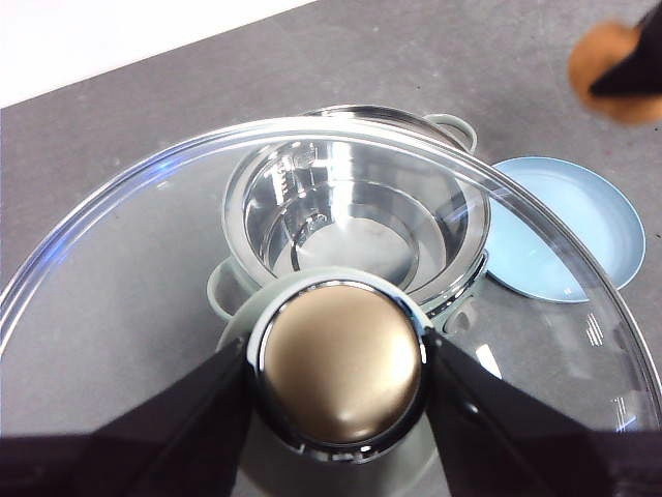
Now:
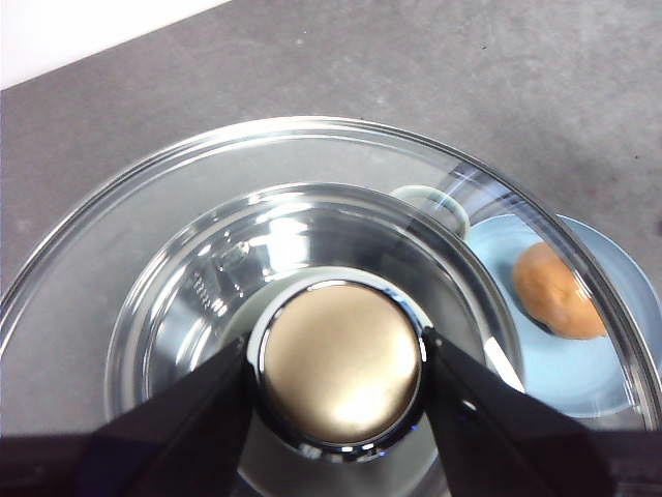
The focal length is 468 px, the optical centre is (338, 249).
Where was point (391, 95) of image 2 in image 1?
[445, 71]
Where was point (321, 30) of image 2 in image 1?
[394, 21]
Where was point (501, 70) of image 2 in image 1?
[544, 56]
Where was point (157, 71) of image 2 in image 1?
[264, 48]
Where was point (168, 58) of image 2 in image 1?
[272, 38]
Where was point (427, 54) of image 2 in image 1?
[482, 41]
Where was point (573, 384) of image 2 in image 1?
[559, 286]
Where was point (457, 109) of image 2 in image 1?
[500, 83]
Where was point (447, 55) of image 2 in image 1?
[499, 42]
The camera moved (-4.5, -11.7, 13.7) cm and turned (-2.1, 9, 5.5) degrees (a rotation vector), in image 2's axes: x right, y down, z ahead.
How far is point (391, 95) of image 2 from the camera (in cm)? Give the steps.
Match in image 1: (445, 71)
Lens distortion: small
Corrected for the turn = (445, 71) rotated by (2.1, -9, -5.5) degrees = (353, 49)
Shift in y = 49 - 95 = -46 px
Pixels from centre = 49 - 249 = -200 px
Depth = (focal length · move down - pixels from centre · move ahead) / shift = (468 · (-11.7) - (-200) · 13.7) / (-46) = (-5475.6 - (-2740)) / (-46) = -2735.6 / (-46) = 59.5 cm
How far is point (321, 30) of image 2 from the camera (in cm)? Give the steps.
Match in image 1: (394, 21)
Lens distortion: small
Corrected for the turn = (394, 21) rotated by (2.1, -9, -5.5) degrees = (297, -1)
Shift in y = -1 - 30 = -31 px
Pixels from centre = -1 - 249 = -250 px
Depth = (focal length · move down - pixels from centre · move ahead) / shift = (468 · (-11.7) - (-250) · 13.7) / (-31) = (-5475.6 - (-3425)) / (-31) = -2050.6 / (-31) = 66.1 cm
